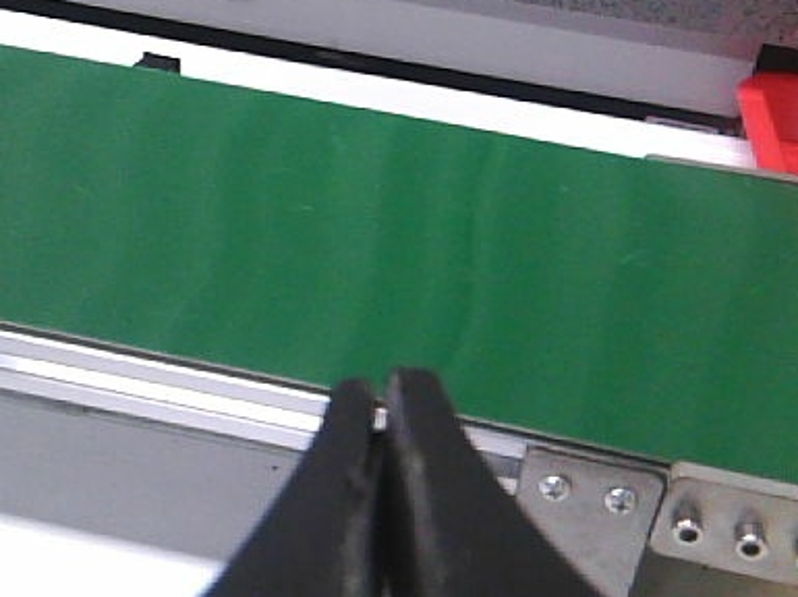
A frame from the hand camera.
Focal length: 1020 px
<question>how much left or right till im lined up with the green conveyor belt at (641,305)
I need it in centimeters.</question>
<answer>right by 7.3</answer>
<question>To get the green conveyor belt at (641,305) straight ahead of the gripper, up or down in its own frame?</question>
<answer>down</answer>
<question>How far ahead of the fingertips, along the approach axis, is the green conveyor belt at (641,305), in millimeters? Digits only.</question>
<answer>167</answer>
